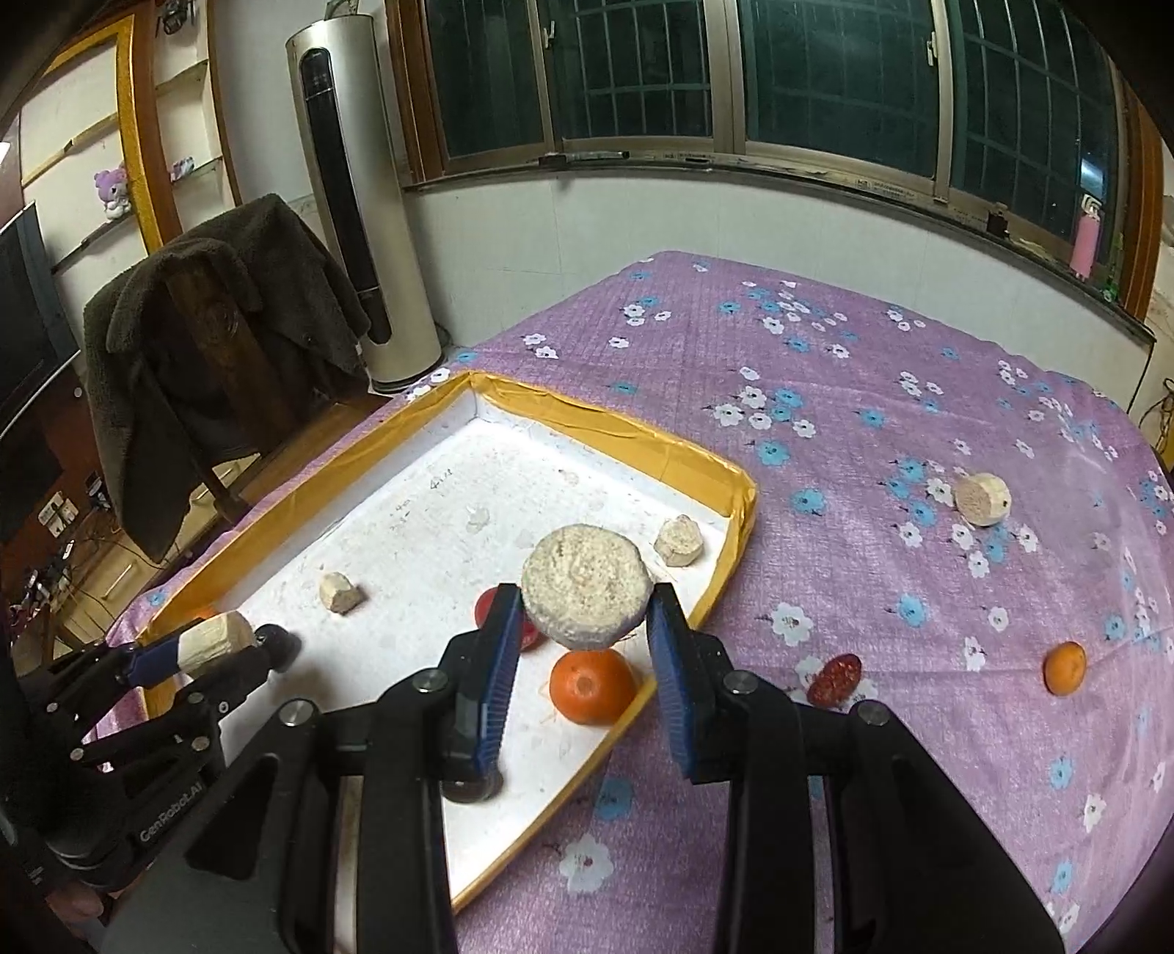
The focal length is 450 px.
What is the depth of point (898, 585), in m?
0.20
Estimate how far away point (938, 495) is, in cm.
23.5
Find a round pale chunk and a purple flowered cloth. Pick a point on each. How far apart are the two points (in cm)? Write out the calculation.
Round pale chunk: pixel (585, 577), depth: about 10.8 cm
Purple flowered cloth: pixel (853, 405), depth: about 31.2 cm
Difference across the image: about 23.4 cm
Depth difference = 31.2 - 10.8 = 20.4 cm
Distance = sqrt(difference across the image^2 + depth difference^2) = sqrt(23.4^2 + 20.4^2) = 31.0 cm
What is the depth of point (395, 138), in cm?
130.9
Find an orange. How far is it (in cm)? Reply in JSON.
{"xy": [593, 684], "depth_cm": 15.8}
